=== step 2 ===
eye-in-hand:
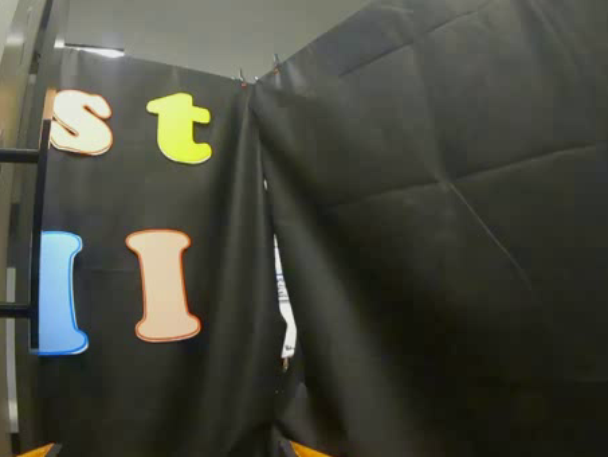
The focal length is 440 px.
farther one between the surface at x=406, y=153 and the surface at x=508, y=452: the surface at x=406, y=153
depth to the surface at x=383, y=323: 88.8 cm
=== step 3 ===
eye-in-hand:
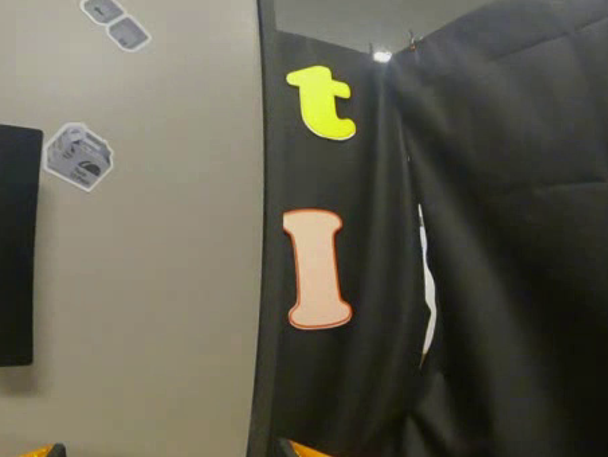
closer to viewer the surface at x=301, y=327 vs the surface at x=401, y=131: the surface at x=301, y=327
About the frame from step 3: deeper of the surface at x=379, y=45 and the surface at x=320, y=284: the surface at x=379, y=45
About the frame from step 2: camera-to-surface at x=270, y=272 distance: 115.7 cm
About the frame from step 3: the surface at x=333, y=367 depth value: 98.0 cm
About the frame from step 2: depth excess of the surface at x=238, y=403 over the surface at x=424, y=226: 16.5 cm
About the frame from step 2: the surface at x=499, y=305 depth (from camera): 69.3 cm
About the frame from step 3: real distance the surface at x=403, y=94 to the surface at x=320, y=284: 70.7 cm
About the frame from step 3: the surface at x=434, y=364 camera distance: 105.7 cm
